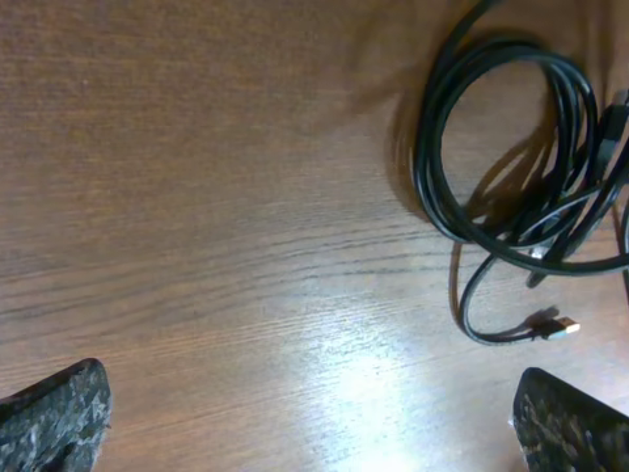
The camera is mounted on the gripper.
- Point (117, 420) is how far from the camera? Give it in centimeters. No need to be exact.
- 21cm
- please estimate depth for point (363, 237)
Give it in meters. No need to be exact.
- 0.23m
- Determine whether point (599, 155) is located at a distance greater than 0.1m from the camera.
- yes
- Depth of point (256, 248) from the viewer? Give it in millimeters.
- 211mm
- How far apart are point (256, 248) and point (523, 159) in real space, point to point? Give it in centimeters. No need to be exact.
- 17cm
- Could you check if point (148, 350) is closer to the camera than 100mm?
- no
